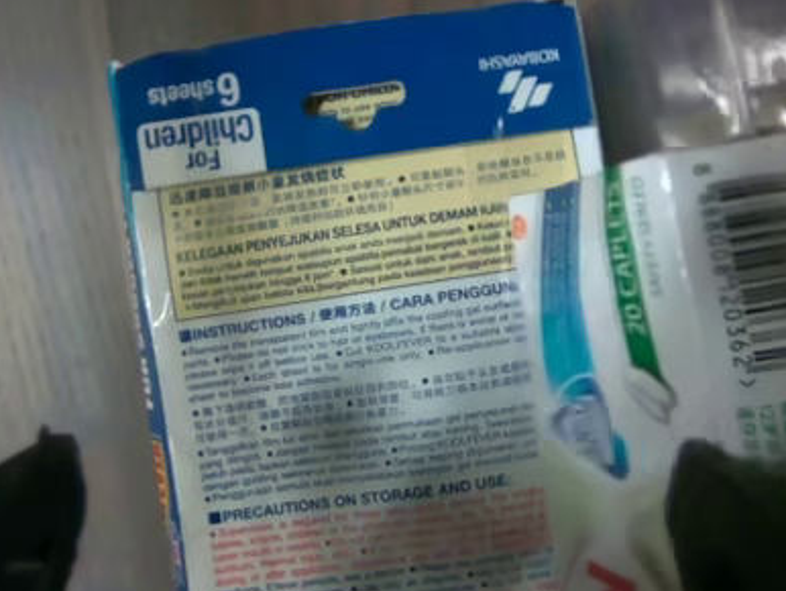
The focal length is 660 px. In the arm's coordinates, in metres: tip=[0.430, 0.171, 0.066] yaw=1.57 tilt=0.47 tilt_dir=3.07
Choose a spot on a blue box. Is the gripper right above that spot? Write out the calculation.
Blue box: at (343, 335)
Where the gripper would land: (368, 426)
Error right in the image ~ -0.005 m
Error up in the image ~ 0.018 m
Image right, in the arm's axes = (cos(yaw), sin(yaw)) = (cos(1.57), sin(1.57)) = (0.001, 1.000)
Image up, in the arm's axes = (-sin(yaw), cos(yaw)) = (-1.000, 0.001)
Move = error right * image right + error up * image up = -0.005 * (0.001, 1.000) + 0.018 * (-1.000, 0.001) = (-0.018, -0.005) m
Target = tip + move = (0.430, 0.171) + (-0.018, -0.005) = (0.412, 0.166) m
Distance to move = sqrt((-0.018)**2 + (-0.005)**2) = 0.019 m
Lined up (within 0.02 m)? 0.019 < 0.02, so yes
